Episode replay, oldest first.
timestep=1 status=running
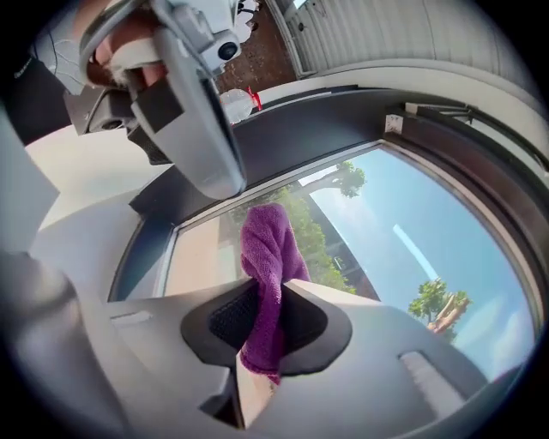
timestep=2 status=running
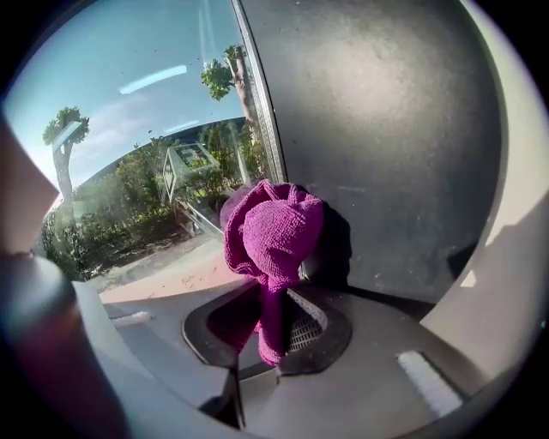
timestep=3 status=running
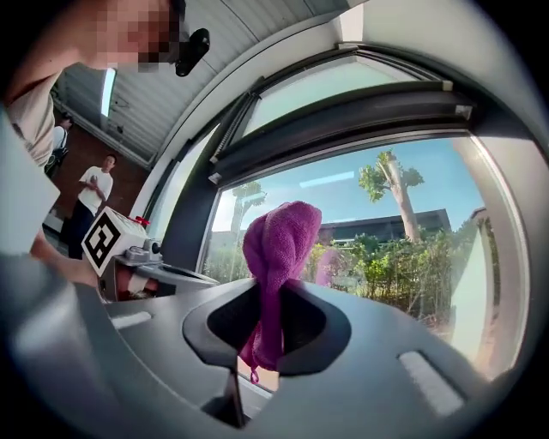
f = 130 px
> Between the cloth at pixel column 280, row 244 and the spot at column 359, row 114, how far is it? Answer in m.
About 0.35 m
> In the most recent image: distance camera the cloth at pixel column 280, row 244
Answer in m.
About 0.10 m
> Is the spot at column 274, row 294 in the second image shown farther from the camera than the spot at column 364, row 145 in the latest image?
No
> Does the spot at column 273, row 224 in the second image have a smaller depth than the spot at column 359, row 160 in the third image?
Yes
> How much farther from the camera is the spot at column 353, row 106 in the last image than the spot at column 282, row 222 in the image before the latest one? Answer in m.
0.13 m
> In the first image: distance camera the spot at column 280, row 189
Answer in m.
About 0.27 m
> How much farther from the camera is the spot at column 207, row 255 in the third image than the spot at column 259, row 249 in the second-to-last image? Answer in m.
0.35 m
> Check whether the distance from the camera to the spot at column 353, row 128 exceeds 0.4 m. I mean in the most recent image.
No
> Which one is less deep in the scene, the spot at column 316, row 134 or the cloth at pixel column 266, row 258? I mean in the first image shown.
The cloth at pixel column 266, row 258
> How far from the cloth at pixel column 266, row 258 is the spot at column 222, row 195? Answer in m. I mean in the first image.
About 0.06 m
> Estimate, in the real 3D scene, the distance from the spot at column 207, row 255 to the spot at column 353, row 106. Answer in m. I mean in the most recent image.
About 0.64 m
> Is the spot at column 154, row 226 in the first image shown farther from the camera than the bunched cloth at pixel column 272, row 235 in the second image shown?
Yes
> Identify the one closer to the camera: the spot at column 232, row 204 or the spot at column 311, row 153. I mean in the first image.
The spot at column 311, row 153
